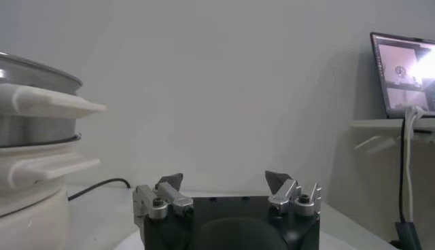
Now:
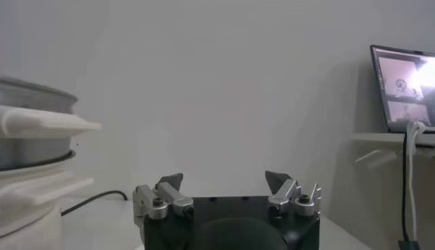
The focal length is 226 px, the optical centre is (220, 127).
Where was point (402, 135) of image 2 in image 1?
[401, 120]
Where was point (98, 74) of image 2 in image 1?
[99, 63]
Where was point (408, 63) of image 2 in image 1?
[408, 50]
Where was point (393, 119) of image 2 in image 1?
[392, 106]
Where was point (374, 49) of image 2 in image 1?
[375, 36]
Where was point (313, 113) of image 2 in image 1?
[313, 101]
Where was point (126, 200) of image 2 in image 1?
[128, 188]
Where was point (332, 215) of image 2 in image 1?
[331, 201]
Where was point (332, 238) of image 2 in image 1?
[331, 221]
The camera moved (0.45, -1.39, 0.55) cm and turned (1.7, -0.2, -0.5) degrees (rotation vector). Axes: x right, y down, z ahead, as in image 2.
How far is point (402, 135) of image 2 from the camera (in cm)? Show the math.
Match in image 1: (401, 120)
Lens distortion: small
With the camera's turn undone = (401, 120) rotated by (-1.7, 0.2, 0.5) degrees = (402, 128)
Parallax in y = 128 - 135 = -7 px, too small to triangulate
Depth ≈ 47.0 cm
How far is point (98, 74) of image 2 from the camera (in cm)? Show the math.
Match in image 1: (99, 63)
Lens distortion: small
With the camera's turn undone = (99, 63) rotated by (-1.7, 0.2, 0.5) degrees = (101, 69)
Parallax in y = 69 - 74 = -5 px, too small to triangulate
Depth ≈ 56.3 cm
